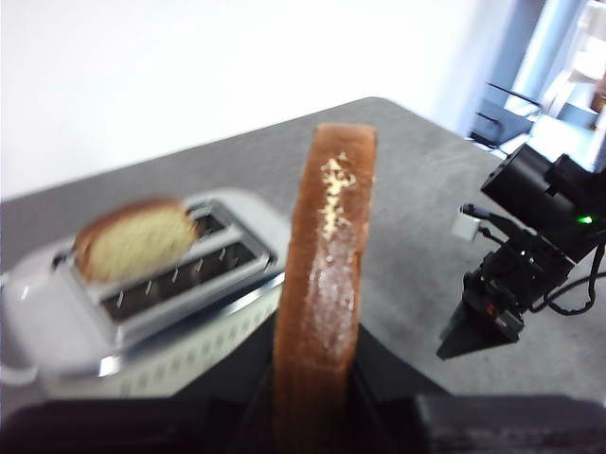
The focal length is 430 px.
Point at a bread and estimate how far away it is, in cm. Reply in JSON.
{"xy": [144, 235], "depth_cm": 39.1}
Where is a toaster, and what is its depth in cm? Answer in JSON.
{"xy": [135, 338], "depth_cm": 33.1}
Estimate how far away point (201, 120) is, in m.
0.864
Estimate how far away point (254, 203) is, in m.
0.473
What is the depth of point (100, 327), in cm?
33.4
